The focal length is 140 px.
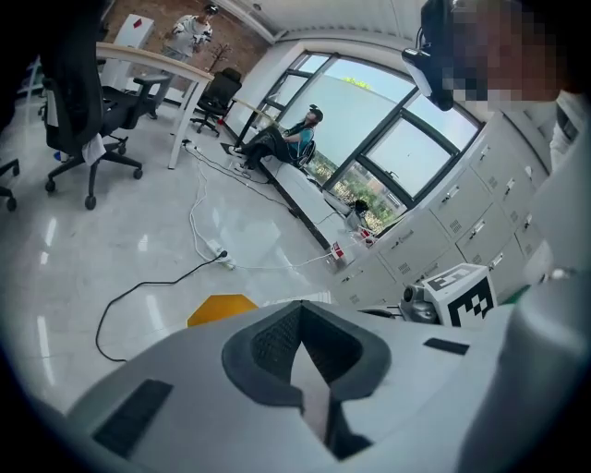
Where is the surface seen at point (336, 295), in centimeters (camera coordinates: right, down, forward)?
(32.4, 52.2, 109.8)

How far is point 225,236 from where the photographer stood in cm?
82.1

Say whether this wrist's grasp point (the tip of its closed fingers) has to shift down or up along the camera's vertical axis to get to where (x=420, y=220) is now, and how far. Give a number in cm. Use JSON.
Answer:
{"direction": "up", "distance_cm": 13.9}

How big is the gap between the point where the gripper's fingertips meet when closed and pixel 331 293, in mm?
1148

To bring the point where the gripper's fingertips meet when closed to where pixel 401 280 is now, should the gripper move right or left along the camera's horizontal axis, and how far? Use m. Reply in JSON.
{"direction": "right", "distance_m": 0.715}

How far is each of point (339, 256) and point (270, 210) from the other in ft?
2.705

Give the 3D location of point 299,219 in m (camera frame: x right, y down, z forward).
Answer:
(0.018, -0.174, 1.718)

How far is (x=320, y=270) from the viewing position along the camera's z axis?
49.76 inches

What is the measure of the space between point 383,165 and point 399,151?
0.261m

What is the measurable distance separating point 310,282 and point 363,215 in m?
1.047

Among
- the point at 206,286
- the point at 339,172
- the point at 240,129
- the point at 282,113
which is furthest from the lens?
the point at 240,129

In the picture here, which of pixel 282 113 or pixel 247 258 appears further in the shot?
pixel 282 113

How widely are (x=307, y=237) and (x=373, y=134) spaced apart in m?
1.524

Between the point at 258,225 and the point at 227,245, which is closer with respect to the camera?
the point at 227,245

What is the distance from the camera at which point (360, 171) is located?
5.191 feet

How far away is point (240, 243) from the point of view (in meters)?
0.869

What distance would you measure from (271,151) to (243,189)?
63.9 cm

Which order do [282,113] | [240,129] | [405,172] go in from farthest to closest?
1. [240,129]
2. [282,113]
3. [405,172]

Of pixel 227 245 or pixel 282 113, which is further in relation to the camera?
pixel 282 113

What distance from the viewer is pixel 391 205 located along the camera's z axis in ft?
4.705

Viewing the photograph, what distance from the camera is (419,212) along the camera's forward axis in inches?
29.27

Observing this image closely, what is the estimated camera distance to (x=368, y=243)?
1.335m

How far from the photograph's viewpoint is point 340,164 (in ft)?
5.594

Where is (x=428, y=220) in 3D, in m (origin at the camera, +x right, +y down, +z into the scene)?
(0.841, -0.085, 0.709)

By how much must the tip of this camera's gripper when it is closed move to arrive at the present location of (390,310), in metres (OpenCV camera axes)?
(0.115, 0.051, 0.043)

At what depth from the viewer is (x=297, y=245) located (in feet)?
4.263

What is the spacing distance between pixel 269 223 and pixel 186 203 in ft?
2.240
